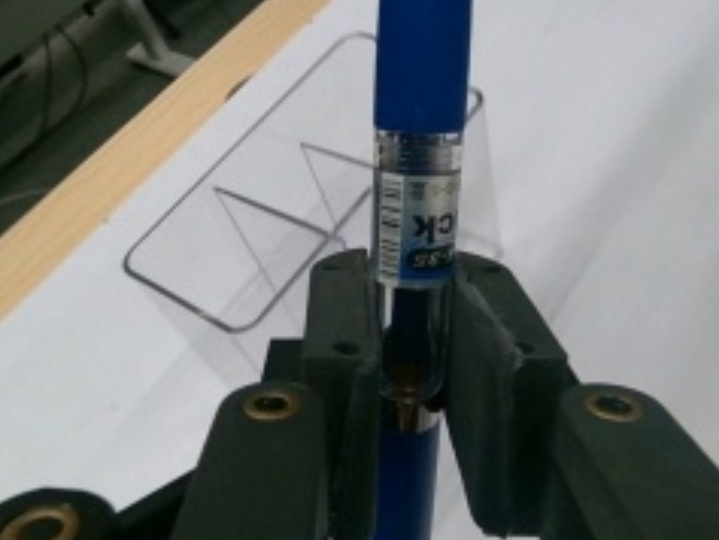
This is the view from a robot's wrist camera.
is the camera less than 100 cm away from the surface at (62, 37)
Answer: no
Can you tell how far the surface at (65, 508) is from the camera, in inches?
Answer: 2.4 in
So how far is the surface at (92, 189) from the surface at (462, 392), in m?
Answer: 0.419 m
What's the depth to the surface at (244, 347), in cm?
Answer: 18.7 cm
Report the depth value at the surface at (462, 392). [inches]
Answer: 3.7 in
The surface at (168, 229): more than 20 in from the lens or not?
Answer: no
